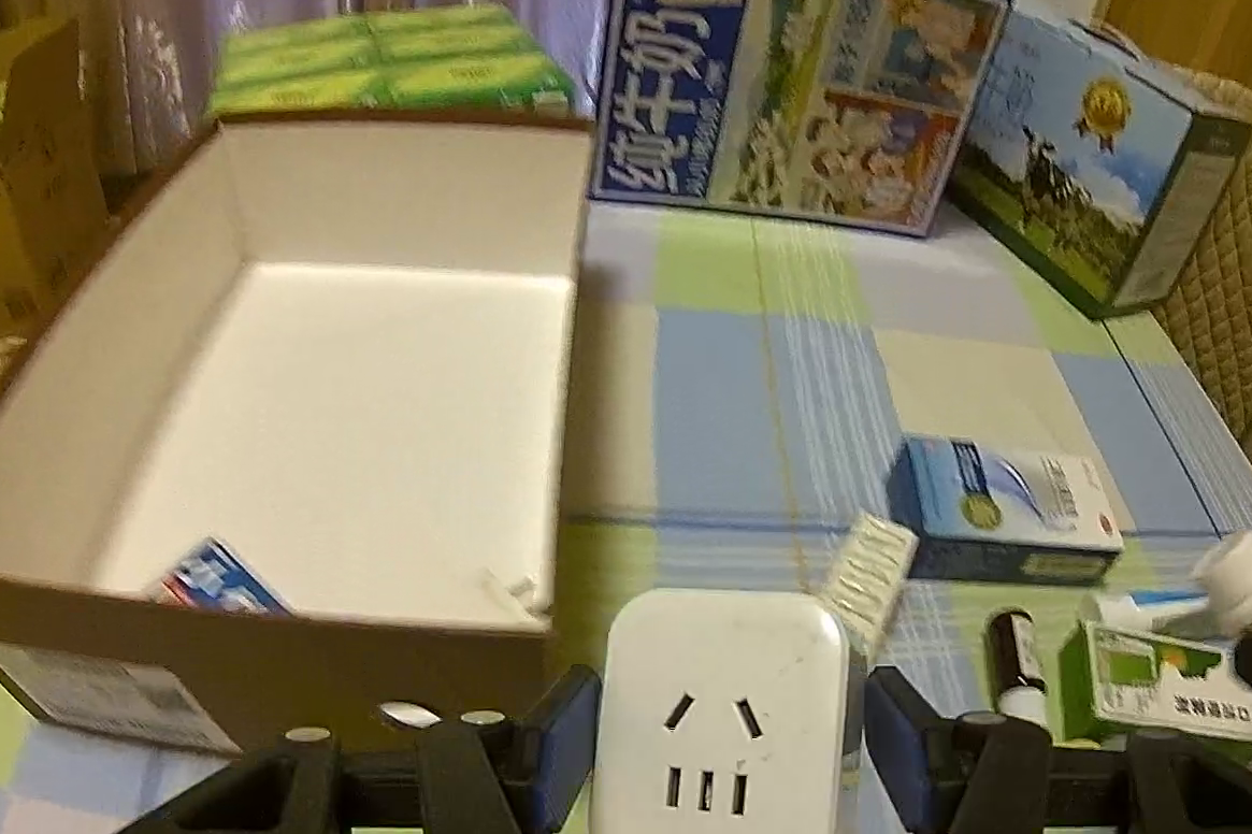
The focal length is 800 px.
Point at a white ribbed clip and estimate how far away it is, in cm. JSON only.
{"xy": [869, 574], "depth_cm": 34.3}
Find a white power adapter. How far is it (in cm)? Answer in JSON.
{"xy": [719, 741], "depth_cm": 13.3}
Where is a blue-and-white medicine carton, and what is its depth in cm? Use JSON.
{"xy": [1009, 509], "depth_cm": 39.1}
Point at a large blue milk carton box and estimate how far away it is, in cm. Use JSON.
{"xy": [800, 96], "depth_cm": 53.1}
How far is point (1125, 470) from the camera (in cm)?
49.5
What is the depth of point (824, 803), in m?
0.126
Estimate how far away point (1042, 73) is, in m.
0.563
